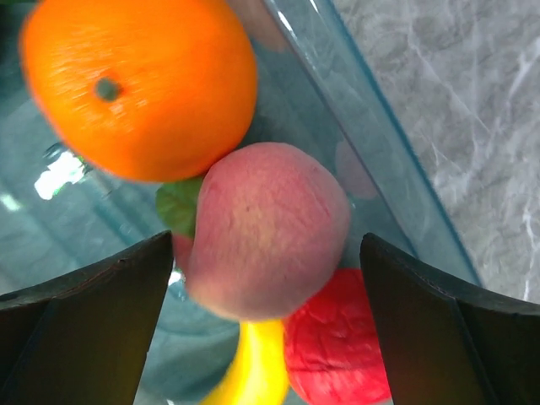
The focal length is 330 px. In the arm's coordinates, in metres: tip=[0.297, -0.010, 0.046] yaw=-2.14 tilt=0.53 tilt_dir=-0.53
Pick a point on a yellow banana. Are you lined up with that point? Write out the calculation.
Yellow banana: pixel (256, 380)
Where the gripper would land: (264, 241)
Gap right in the image ~ -0.005 m
Gap up in the image ~ -0.081 m
Image right, in the arm's axes = (cos(yaw), sin(yaw)) = (cos(-2.14), sin(-2.14)) = (-0.539, -0.842)
Image up, in the arm's axes = (-sin(yaw), cos(yaw)) = (0.842, -0.539)
Move = gap right * image right + gap up * image up = -0.005 * (-0.539, -0.842) + (-0.081) * (0.842, -0.539) = (-0.066, 0.048) m
New position = tip + move = (0.297, -0.010) + (-0.066, 0.048) = (0.231, 0.038) m
Distance to move = sqrt((-0.066)**2 + 0.048**2) = 0.082 m
Lined up (within 0.02 m)? 0.082 >= 0.02, so no
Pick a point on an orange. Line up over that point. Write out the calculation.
Orange: pixel (143, 83)
Where the gripper would land: (264, 241)
Gap right in the image ~ -0.035 m
Gap up in the image ~ 0.068 m
Image right, in the arm's axes = (cos(yaw), sin(yaw)) = (cos(-2.14), sin(-2.14)) = (-0.539, -0.842)
Image up, in the arm's axes = (-sin(yaw), cos(yaw)) = (0.842, -0.539)
Move = gap right * image right + gap up * image up = -0.035 * (-0.539, -0.842) + 0.068 * (0.842, -0.539) = (0.076, -0.007) m
New position = tip + move = (0.297, -0.010) + (0.076, -0.007) = (0.373, -0.017) m
Distance to move = sqrt(0.076**2 + (-0.007)**2) = 0.076 m
Lined up already (within 0.02 m)? 0.076 >= 0.02, so no
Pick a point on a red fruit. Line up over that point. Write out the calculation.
Red fruit: pixel (332, 350)
Where the gripper would land: (264, 241)
Gap right in the image ~ 0.030 m
Gap up in the image ~ -0.040 m
Image right, in the arm's axes = (cos(yaw), sin(yaw)) = (cos(-2.14), sin(-2.14)) = (-0.539, -0.842)
Image up, in the arm's axes = (-sin(yaw), cos(yaw)) = (0.842, -0.539)
Move = gap right * image right + gap up * image up = 0.030 * (-0.539, -0.842) + (-0.040) * (0.842, -0.539) = (-0.050, -0.004) m
New position = tip + move = (0.297, -0.010) + (-0.050, -0.004) = (0.247, -0.014) m
Distance to move = sqrt((-0.050)**2 + (-0.004)**2) = 0.050 m
Lined up already (within 0.02 m)? 0.050 >= 0.02, so no
